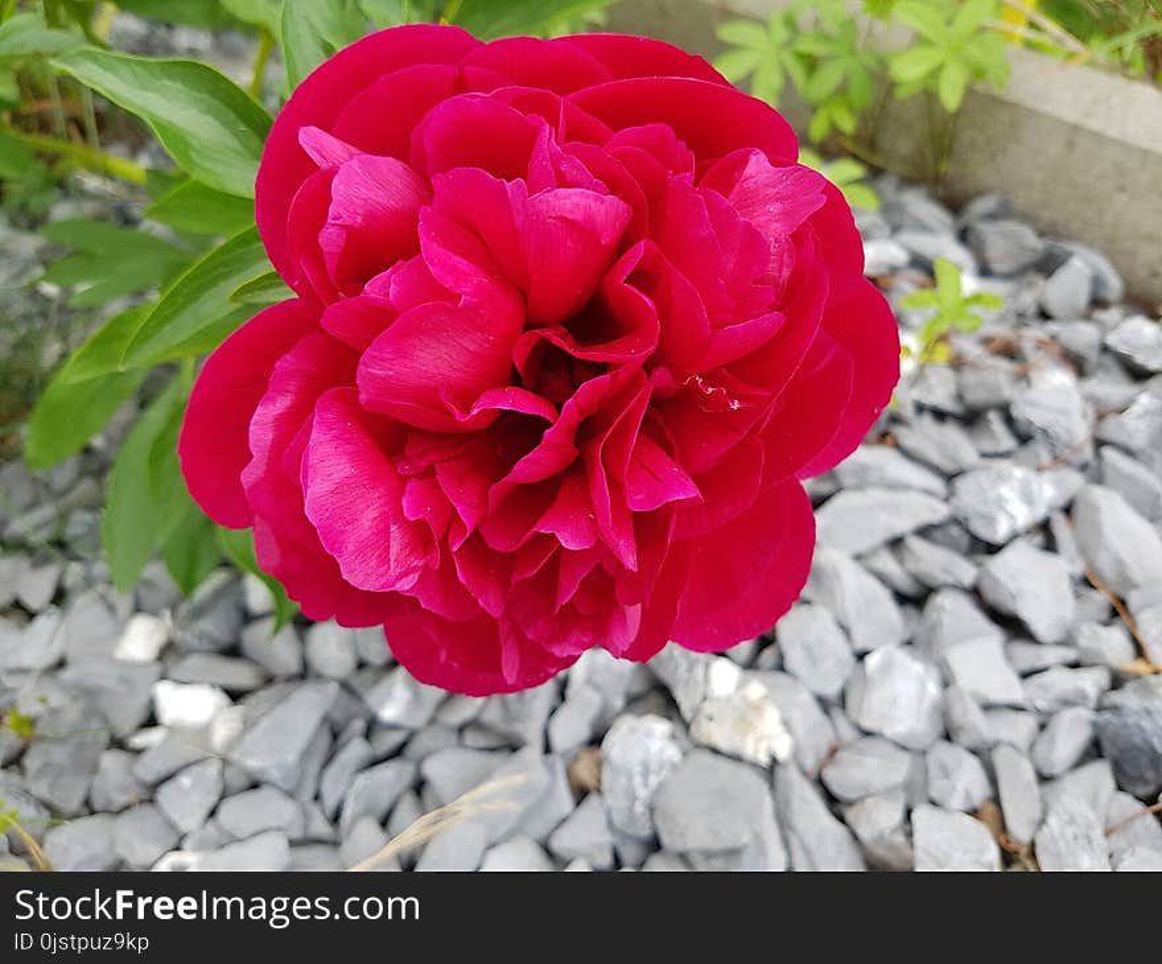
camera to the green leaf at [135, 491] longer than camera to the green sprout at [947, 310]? no
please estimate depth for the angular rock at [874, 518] It's 50.1 cm away.
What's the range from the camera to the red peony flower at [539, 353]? It's roughly 29.5 cm from the lens.
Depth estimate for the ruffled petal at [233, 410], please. Roughly 30.6 cm.
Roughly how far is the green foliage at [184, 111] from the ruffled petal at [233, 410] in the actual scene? It's about 7.8 cm.
